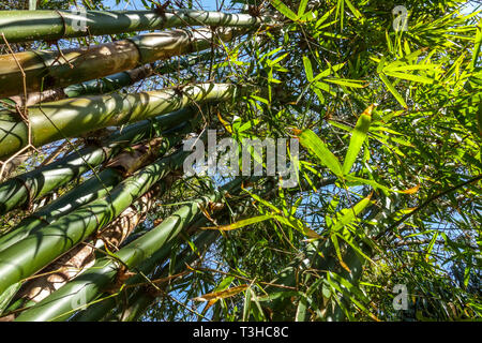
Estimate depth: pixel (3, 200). About 41.1 in from the camera.
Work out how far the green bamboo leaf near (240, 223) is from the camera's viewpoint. I'd estimate 41.1 in.
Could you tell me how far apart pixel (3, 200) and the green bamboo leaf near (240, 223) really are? About 24.9 in apart.
